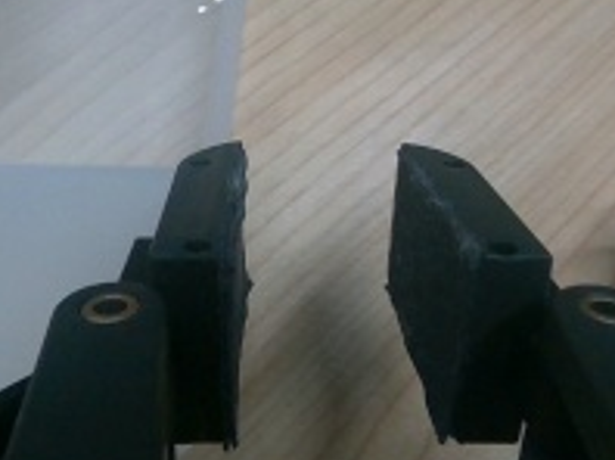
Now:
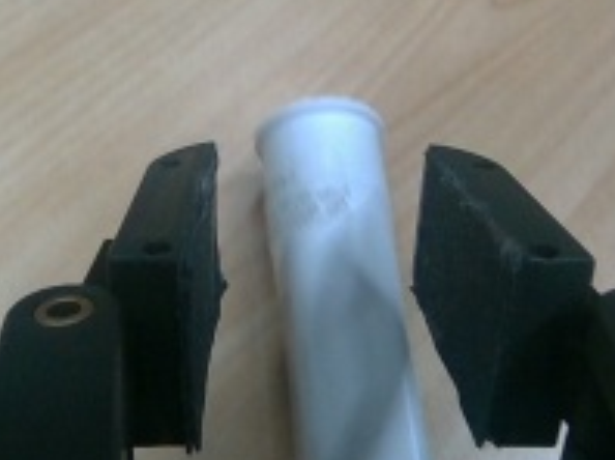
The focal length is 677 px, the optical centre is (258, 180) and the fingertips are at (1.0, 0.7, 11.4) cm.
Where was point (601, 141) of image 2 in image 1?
out of view
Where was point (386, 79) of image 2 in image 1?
out of view
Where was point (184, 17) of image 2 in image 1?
[487, 49]
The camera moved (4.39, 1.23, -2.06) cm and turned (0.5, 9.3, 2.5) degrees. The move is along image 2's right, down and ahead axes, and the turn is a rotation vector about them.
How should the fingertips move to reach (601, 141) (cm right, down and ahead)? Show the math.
Same point in image 1: out of view, so can't triangulate
Depth ≈ 15.9 cm
Right of the camera = (x − centre x) × depth ÷ focal length = (601 − 258) × 15.9 ÷ 677 = 8.1 cm
Down from the camera = (y − centre y) × depth ÷ focal length = (141 − 180) × 15.9 ÷ 677 = -0.9 cm
From the fingertips = (right, down, depth) − fingertips = (8.1, -0.9, 15.9) − (1.0, 0.7, 11.4) = (7.1, -1.6, 4.5) cm
Would the fingertips close on that exact spot? no
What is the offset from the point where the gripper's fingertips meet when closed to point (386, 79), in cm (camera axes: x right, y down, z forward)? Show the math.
Same point in image 1: out of view, so can't triangulate
Depth ≈ 16.8 cm
Right of the camera = (x − centre x) × depth ÷ focal length = (386 − 258) × 16.8 ÷ 677 = 3.2 cm
Down from the camera = (y − centre y) × depth ÷ focal length = (79 − 180) × 16.8 ÷ 677 = -2.5 cm
From the fingertips = (right, down, depth) − fingertips = (3.2, -2.5, 16.8) − (1.0, 0.7, 11.4) = (2.2, -3.2, 5.4) cm
Would the fingertips close on that exact spot? no
